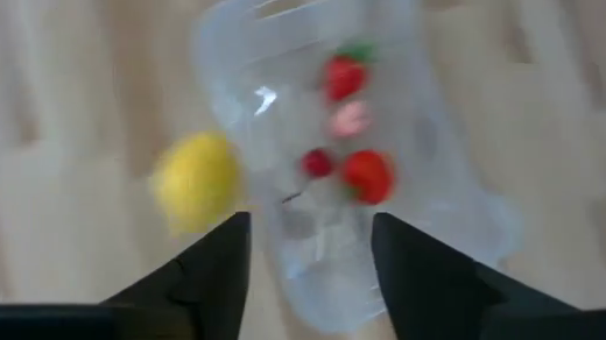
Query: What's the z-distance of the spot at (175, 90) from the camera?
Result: ~28.2 centimeters
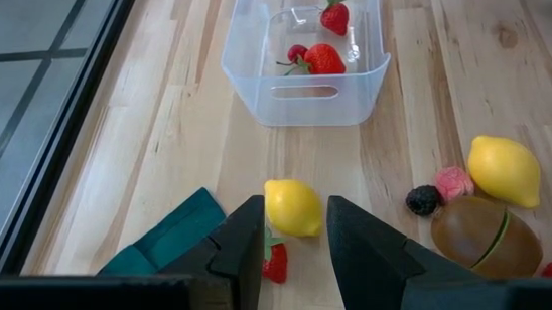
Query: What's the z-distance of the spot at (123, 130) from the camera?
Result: ~36.8 centimeters
